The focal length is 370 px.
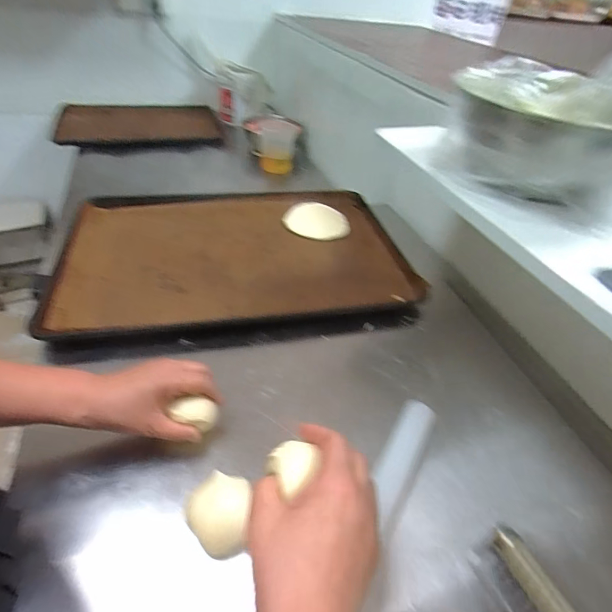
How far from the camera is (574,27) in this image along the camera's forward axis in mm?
2072

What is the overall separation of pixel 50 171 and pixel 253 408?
1.686m

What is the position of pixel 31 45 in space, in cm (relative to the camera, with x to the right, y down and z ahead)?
(-96.8, -91.8, 130.3)

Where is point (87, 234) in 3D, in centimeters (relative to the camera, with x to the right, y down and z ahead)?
(-42.1, -13.8, 71.5)

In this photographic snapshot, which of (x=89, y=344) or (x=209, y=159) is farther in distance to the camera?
(x=209, y=159)

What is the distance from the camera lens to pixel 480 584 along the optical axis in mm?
341

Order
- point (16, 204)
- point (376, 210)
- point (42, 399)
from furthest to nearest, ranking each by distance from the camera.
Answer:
1. point (16, 204)
2. point (376, 210)
3. point (42, 399)

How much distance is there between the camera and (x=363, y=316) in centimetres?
59.2

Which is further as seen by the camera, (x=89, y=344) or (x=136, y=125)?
(x=136, y=125)

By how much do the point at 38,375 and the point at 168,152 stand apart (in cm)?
119.0

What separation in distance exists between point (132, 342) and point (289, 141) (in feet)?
3.222

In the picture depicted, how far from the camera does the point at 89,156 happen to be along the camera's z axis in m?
1.320

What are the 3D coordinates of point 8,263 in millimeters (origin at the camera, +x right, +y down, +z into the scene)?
(-1411, -202, 1760)

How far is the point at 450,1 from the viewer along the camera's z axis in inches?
71.20

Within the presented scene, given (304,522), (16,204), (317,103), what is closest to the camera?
(304,522)

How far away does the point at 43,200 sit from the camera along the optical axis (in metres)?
1.637

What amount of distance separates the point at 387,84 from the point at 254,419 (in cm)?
83.7

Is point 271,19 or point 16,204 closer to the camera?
point 271,19

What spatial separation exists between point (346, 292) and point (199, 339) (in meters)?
0.268

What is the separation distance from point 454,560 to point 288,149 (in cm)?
119.2

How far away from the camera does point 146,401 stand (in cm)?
36.6

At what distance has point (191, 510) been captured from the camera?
1.159 feet

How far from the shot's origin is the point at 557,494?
416 mm
